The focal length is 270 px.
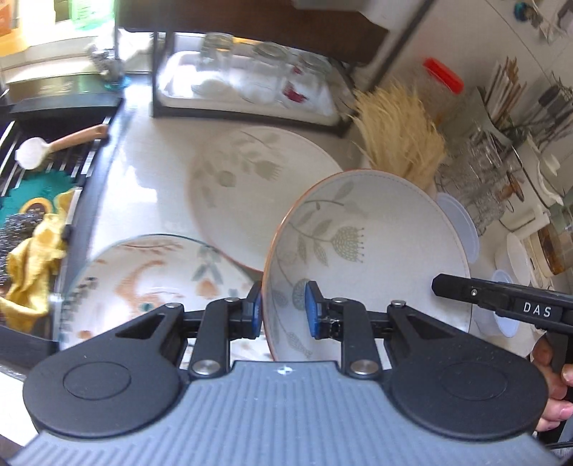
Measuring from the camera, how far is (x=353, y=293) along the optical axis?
0.183 m

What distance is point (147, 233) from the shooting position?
9.44 inches

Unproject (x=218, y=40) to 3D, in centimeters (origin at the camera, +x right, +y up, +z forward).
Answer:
(-9.3, 25.5, 29.7)

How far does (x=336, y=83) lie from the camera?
15.84 inches

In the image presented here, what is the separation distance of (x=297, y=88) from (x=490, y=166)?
0.334m

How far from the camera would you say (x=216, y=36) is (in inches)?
11.61

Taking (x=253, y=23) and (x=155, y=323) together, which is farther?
(x=253, y=23)

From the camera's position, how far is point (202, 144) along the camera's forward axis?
0.310 meters

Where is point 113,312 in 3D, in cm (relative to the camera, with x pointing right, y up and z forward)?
(-15.1, -7.6, 19.0)

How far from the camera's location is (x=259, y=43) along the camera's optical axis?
0.313 metres

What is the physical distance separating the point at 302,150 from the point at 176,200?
0.161m

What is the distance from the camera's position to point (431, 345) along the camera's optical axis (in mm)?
63

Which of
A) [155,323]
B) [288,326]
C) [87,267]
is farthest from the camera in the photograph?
[87,267]

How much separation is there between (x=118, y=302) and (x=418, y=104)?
1.314 feet

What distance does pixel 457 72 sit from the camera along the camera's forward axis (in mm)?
415

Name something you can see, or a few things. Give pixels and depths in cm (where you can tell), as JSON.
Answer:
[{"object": "sink", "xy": [39, 172]}, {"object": "orange animal drawing", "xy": [129, 288], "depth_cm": 20.4}]

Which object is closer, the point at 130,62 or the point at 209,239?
the point at 209,239

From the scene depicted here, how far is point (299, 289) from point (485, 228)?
48.8 cm
